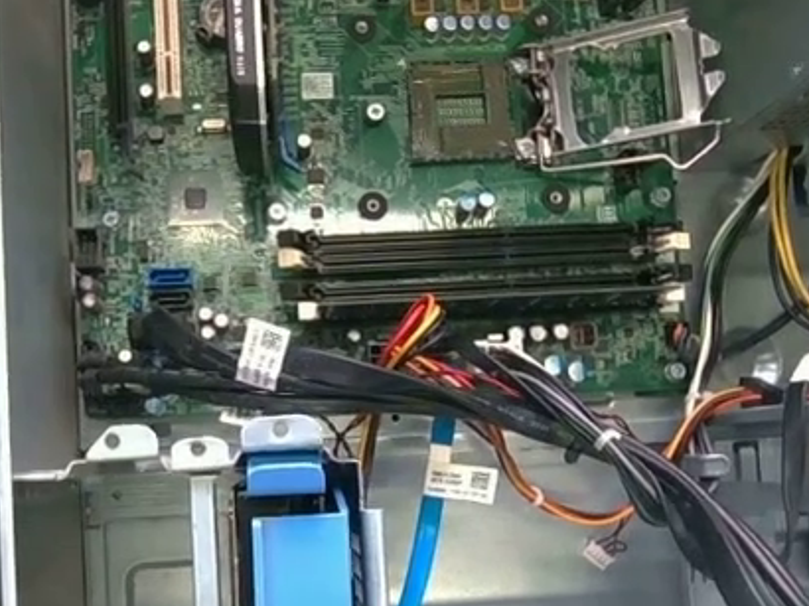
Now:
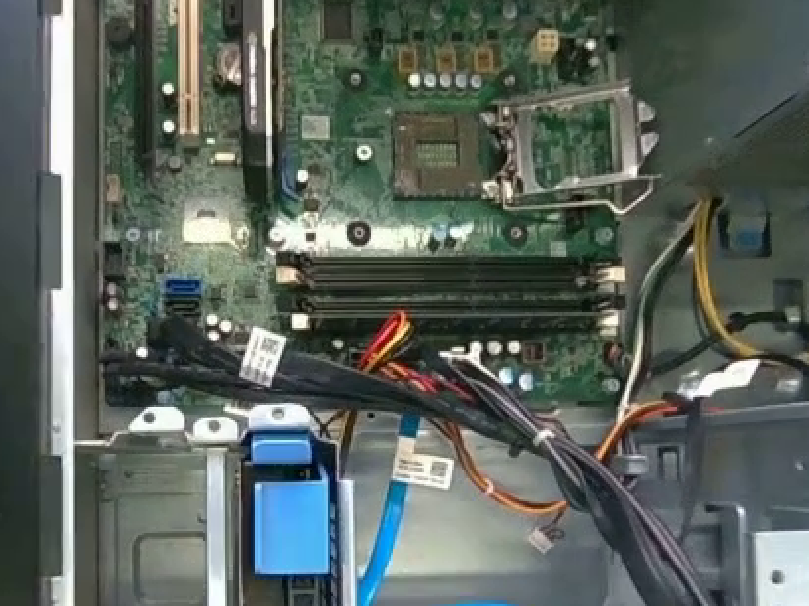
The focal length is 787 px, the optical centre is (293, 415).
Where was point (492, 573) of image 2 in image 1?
[544, 595]
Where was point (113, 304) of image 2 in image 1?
[89, 301]
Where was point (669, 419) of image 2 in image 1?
[752, 410]
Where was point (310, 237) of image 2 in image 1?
[316, 213]
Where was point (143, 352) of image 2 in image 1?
[126, 354]
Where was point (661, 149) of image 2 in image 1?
[729, 88]
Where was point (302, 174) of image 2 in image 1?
[304, 140]
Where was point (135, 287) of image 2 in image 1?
[115, 279]
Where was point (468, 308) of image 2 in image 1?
[505, 288]
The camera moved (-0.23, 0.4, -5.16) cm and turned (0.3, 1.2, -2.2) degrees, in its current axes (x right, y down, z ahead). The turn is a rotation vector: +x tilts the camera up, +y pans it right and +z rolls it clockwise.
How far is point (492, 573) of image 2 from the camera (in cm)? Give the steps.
Same point in image 1: (544, 595)
Lens distortion: small
Without the rotation = (544, 595) rotated by (-0.3, -1.2, 2.2) degrees = (519, 607)
Disparity in y = 607 - 573 = 34 px
Pixels from centre = 607 - 415 = 192 px
Depth = (focal length · move down - pixels from centre · move ahead) / disparity = (787 · 0.4 - 192 · (-5.16)) / 34 = (314.8 - (-990.72)) / 34 = 1305.52 / 34 = 38.4 cm
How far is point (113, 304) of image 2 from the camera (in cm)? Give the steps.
Same point in image 1: (89, 301)
Lens distortion: small
Without the rotation = (89, 301) rotated by (-0.3, -1.2, 2.2) degrees = (76, 296)
Disparity in x = 76 - 113 = -37 px
Pixels from centre = 76 - 293 = -217 px
Depth = (focal length · move right - pixels from centre · move ahead) / disparity = (787 · (-0.23) - (-217) · (-5.16)) / (-37) = (-181.01 - 1119.72) / (-37) = -1300.73 / (-37) = 35.2 cm
